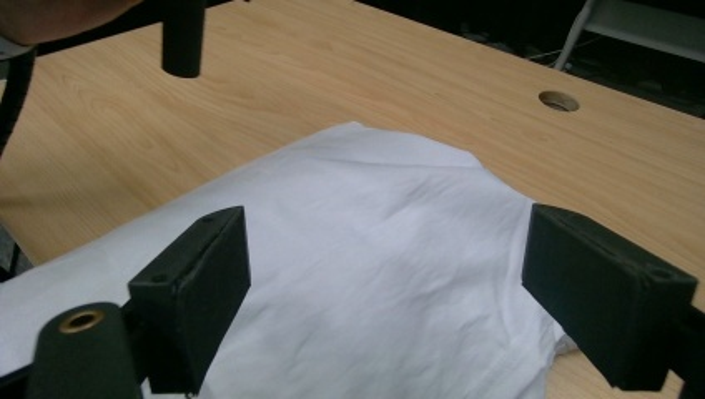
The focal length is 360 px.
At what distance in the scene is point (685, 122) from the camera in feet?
1.44

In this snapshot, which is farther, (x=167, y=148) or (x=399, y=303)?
(x=167, y=148)

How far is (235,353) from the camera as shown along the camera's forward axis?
17.1 cm

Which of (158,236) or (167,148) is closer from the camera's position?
(158,236)

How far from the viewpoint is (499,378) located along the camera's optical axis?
0.606ft

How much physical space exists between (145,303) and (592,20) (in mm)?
2183

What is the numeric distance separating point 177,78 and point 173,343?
1.507 ft

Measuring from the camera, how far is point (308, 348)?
0.17m

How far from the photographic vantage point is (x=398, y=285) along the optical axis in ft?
0.65

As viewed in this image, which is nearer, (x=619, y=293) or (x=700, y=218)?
(x=619, y=293)

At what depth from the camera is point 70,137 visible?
35.9 cm

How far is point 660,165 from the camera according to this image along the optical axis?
37.7 centimetres

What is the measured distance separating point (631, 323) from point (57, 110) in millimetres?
505

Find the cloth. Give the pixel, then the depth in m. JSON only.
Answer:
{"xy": [366, 250], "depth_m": 0.206}

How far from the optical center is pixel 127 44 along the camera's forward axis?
50.4 cm

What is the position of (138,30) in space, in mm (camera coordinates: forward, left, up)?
(537, 319, 253)

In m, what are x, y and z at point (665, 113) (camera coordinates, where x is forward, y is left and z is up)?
(0.450, -0.394, 0.107)

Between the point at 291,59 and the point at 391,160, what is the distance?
11.48 inches
